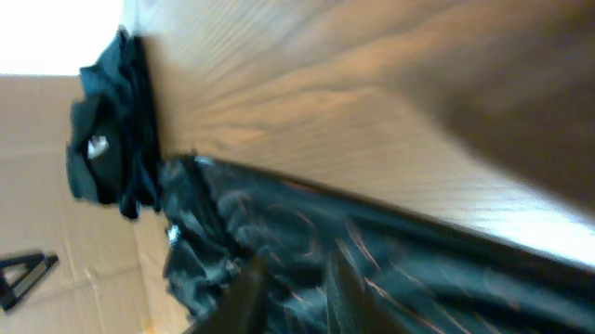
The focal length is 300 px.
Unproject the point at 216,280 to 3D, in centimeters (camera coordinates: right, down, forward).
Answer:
(-8.1, 11.9, 31.1)

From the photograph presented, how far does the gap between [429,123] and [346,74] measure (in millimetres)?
51

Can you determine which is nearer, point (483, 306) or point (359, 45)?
point (483, 306)

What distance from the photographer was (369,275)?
0.532 feet

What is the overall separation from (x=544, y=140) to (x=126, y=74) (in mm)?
513

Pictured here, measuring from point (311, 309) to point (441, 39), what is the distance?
0.180 metres

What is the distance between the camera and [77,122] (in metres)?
0.479

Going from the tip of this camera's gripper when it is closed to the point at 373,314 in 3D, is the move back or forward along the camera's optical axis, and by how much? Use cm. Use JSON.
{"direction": "back", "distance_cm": 3.5}

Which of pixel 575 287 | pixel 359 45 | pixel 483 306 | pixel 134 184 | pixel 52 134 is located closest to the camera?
pixel 575 287

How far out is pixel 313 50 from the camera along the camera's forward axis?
17.0 centimetres

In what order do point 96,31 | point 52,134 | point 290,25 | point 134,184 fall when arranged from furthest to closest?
point 52,134 → point 96,31 → point 134,184 → point 290,25

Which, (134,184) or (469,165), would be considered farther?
(134,184)

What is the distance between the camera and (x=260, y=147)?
0.769 feet

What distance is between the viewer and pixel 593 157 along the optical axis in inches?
3.38

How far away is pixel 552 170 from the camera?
9.4cm

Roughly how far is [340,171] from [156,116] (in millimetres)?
401

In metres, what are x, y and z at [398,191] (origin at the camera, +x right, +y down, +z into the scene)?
(0.048, 0.012, 0.140)

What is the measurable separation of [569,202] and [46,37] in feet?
3.014

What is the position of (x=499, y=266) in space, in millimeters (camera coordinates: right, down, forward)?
(76, 37, 110)

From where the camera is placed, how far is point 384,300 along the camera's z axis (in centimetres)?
15.7

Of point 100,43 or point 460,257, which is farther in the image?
point 100,43

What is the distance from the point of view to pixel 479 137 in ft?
0.357

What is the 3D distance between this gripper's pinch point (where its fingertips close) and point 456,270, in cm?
7.3

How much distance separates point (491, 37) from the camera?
0.101 meters

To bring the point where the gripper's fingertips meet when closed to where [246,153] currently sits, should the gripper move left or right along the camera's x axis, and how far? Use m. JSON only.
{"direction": "left", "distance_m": 0.040}

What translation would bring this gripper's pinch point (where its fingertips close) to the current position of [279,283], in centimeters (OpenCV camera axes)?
(-1.2, 5.6, 13.7)

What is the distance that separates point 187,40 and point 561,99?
324 millimetres
